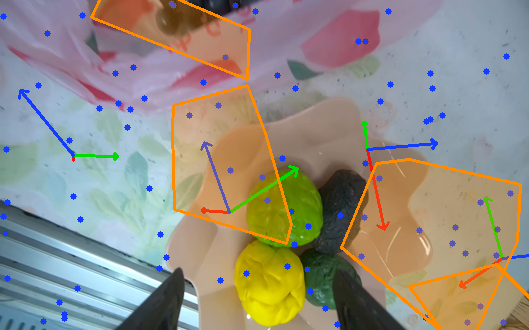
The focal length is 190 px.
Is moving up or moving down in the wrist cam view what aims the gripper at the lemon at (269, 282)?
down
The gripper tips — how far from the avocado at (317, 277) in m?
0.116
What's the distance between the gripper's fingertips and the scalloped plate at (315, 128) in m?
0.126
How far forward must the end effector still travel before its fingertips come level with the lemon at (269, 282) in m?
0.038
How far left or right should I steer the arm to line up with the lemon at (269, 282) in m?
0.010 to the right
